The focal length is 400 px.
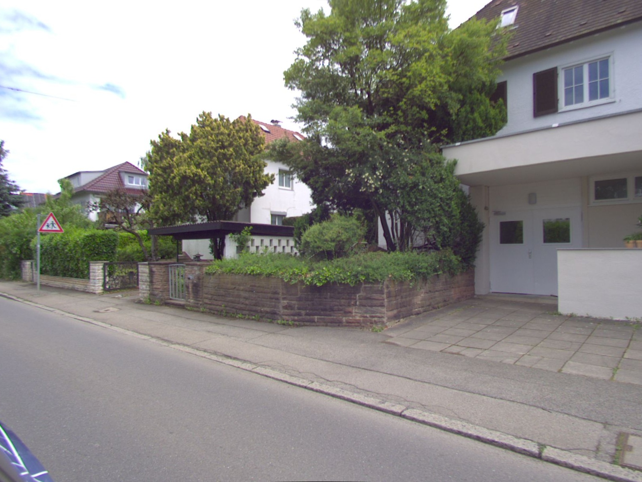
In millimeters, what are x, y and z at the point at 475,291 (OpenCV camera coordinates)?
(4067, 1285, 10490)

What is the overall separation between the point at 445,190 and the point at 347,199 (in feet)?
12.2

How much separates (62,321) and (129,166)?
3802 cm

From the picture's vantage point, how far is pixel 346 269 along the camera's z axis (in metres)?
7.63

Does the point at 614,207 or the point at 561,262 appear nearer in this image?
the point at 561,262

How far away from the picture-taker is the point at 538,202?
32.8ft

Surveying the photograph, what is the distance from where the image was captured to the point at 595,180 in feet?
30.2

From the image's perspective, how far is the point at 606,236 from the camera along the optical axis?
29.5ft

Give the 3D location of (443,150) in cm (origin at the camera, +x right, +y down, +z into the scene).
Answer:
(330, -235, 1070)

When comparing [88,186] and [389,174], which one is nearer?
[389,174]

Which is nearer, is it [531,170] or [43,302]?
[531,170]

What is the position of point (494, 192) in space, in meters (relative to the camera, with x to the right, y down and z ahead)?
(4.66, -1.26, 10.69)

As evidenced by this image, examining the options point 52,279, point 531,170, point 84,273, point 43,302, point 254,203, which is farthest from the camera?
point 254,203

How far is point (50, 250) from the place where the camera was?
16884 mm

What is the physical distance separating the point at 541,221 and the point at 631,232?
110 inches

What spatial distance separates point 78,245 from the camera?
595 inches

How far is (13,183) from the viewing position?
3679 cm

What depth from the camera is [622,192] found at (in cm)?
889

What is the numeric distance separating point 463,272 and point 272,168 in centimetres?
1526

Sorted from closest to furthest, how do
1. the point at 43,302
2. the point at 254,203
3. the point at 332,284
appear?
the point at 332,284
the point at 43,302
the point at 254,203

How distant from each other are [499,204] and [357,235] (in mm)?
4577

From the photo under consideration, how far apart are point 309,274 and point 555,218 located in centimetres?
643

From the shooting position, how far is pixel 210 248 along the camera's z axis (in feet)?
68.4
